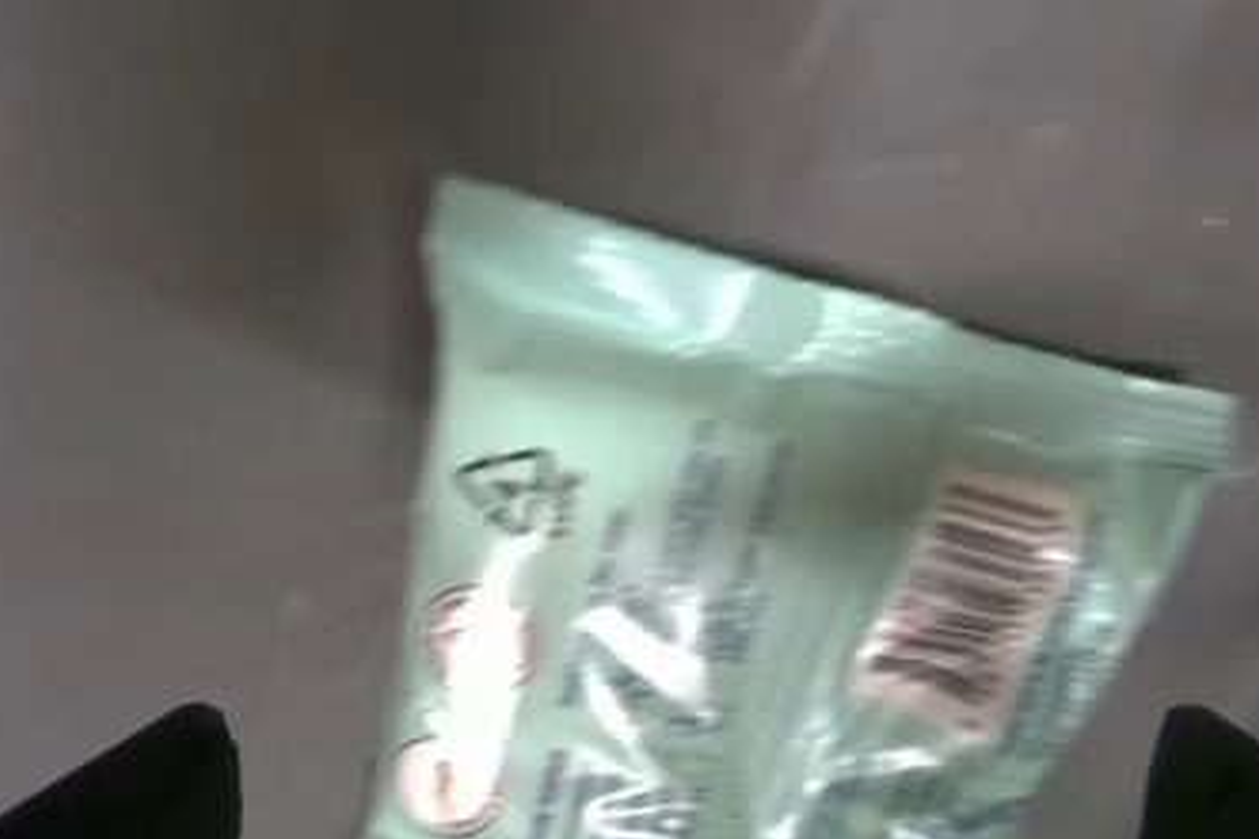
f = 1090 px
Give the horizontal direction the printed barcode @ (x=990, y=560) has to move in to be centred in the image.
left
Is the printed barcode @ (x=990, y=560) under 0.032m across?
yes
